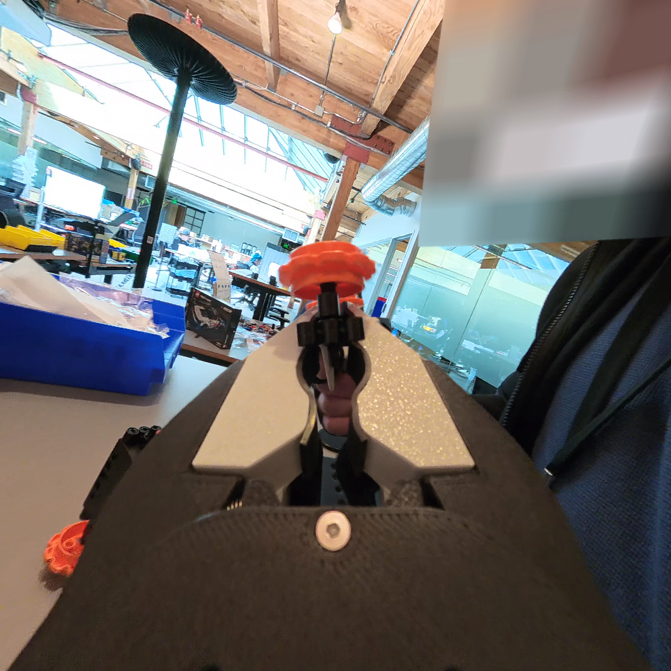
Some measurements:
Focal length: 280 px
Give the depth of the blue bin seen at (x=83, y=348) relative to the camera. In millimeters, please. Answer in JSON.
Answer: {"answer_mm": 368}
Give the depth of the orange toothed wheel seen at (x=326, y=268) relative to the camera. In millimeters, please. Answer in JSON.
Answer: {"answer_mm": 99}
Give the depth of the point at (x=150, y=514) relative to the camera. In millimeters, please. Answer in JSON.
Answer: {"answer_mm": 55}
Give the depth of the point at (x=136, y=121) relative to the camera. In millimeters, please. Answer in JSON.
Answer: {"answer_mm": 4802}
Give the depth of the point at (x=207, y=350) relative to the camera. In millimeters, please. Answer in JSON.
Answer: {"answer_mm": 1593}
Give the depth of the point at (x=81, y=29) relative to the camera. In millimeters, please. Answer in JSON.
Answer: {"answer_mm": 3021}
